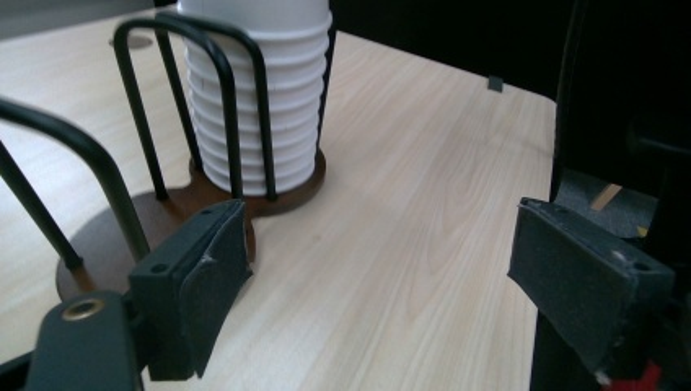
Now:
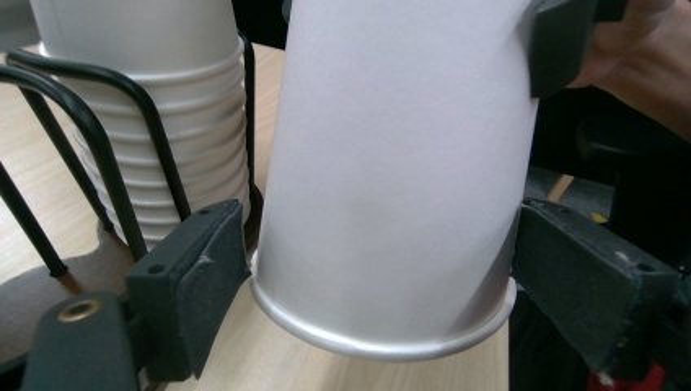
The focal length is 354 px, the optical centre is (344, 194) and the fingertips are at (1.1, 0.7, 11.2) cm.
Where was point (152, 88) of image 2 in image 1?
[263, 45]
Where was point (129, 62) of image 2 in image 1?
[249, 20]
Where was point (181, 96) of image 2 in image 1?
[283, 55]
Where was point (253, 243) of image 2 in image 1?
[314, 193]
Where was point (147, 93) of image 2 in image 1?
[259, 49]
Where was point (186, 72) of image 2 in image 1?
[290, 34]
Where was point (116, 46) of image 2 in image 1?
[243, 7]
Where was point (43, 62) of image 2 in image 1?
[182, 17]
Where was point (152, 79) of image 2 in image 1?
[264, 37]
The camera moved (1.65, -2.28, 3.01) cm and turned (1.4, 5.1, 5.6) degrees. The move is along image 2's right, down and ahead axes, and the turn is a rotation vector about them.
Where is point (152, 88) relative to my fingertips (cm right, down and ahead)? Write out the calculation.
In image 1: (263, 45)
Lens distortion: small
With the camera's turn undone = (263, 45) rotated by (-1.4, -5.1, -5.6) degrees = (216, 62)
Disparity in x = 216 - 152 = 64 px
Pixels from centre = 216 - 344 = -128 px
Depth = (focal length × move right - pixels from centre × move ahead) / disparity = (354 × 1.65 - (-128) × 3.01) / 64 = (584.1 - (-385.28)) / 64 = 969.38 / 64 = 15.1 cm
Right of the camera = (x - centre x) × depth / focal length = (152 - 344) × 15.1 / 354 = -8.2 cm
Down from the camera = (y - centre y) × depth / focal length = (88 - 194) × 15.1 / 354 = -4.5 cm
Offset = (right, down, depth) - fingertips = (-8.2, -4.5, 15.1) - (1.1, 0.7, 11.2) = (-9.3, -5.2, 3.9) cm
Between the fingers? no
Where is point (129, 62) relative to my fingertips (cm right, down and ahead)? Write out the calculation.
In image 1: (249, 20)
Lens distortion: small
With the camera's turn undone = (249, 20) rotated by (-1.4, -5.1, -5.6) degrees = (199, 37)
Disparity in x = 199 - 129 = 70 px
Pixels from centre = 199 - 344 = -145 px
Depth = (focal length × move right - pixels from centre × move ahead) / disparity = (354 × 1.65 - (-145) × 3.01) / 70 = (584.1 - (-436.45)) / 70 = 1020.55 / 70 = 14.6 cm
Right of the camera = (x - centre x) × depth / focal length = (129 - 344) × 14.6 / 354 = -8.9 cm
Down from the camera = (y - centre y) × depth / focal length = (62 - 194) × 14.6 / 354 = -5.4 cm
Offset = (right, down, depth) - fingertips = (-8.9, -5.4, 14.6) - (1.1, 0.7, 11.2) = (-10.0, -6.1, 3.4) cm
Between the fingers? no
